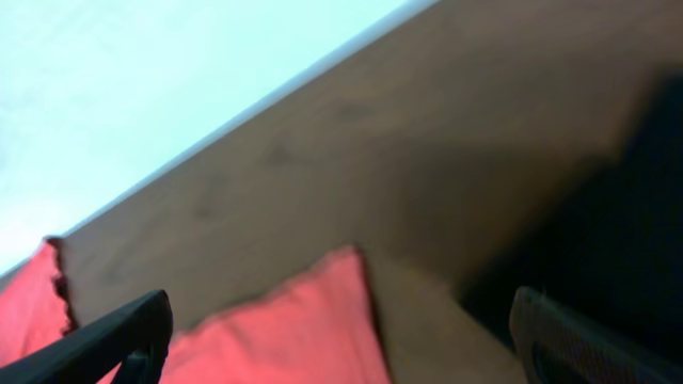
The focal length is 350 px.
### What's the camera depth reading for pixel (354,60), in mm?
I'd say 332 mm.

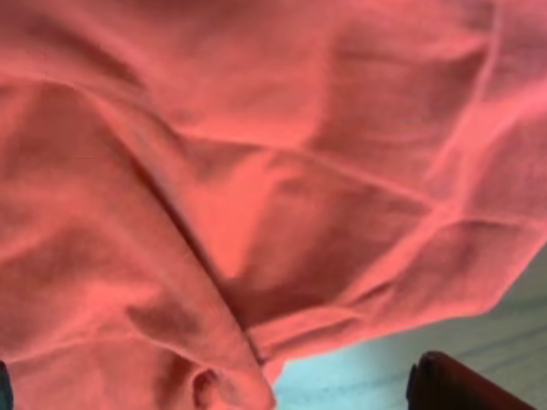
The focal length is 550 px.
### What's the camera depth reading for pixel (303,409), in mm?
I'd say 220 mm.

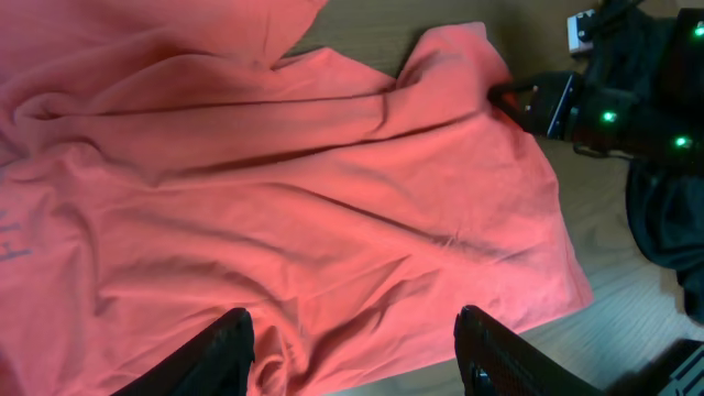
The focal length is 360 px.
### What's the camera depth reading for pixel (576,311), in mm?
I'd say 440 mm.

